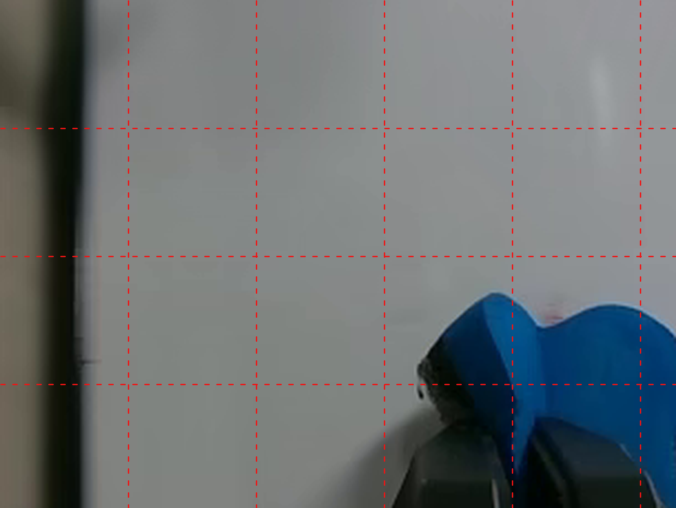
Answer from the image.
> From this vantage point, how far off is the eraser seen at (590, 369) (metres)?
0.100
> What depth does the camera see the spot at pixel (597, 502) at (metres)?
0.068
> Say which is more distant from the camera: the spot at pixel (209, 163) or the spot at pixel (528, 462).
spot at pixel (209, 163)
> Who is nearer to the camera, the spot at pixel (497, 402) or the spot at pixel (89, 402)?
spot at pixel (497, 402)
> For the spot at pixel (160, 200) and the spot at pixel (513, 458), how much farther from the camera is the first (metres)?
0.052
